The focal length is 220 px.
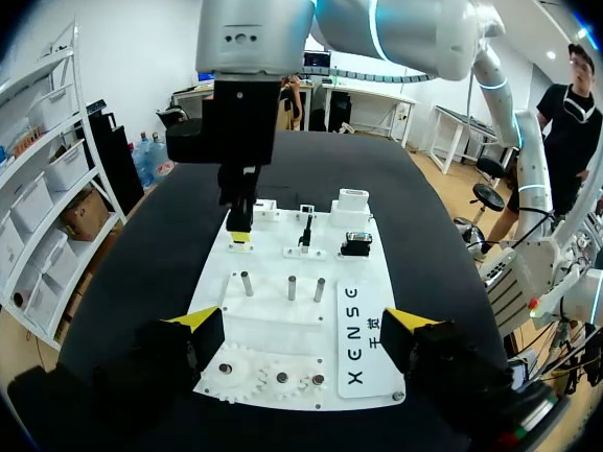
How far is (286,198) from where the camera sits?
1.373ft

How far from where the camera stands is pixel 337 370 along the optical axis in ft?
0.622

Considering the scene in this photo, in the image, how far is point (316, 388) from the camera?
0.170m

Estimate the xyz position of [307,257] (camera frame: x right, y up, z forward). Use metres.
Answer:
(0.009, -0.044, 0.304)

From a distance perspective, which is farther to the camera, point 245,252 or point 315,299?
point 245,252

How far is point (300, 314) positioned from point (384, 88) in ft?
9.886

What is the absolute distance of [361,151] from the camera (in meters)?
0.634

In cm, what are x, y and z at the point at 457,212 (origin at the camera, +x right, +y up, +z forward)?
(143.8, 13.3, 166.6)

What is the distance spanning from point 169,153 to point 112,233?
1660mm

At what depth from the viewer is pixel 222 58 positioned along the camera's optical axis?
0.397 feet

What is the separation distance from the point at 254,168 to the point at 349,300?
186 millimetres

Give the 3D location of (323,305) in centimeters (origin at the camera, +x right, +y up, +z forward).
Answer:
(2.6, -9.4, 24.8)

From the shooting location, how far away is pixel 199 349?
0.075 metres

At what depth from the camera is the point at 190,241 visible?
32.3 centimetres

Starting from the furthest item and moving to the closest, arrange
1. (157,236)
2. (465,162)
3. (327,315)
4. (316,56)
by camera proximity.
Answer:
(465,162), (316,56), (157,236), (327,315)

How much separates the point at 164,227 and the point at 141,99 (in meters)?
2.286

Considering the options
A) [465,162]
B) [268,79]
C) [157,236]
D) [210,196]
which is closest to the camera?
[268,79]

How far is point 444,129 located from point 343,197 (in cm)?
302.5

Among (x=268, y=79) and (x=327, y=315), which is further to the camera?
(x=327, y=315)

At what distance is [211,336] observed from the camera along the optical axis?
8.9 cm

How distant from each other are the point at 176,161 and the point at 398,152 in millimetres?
691

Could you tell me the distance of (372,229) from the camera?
1.186ft
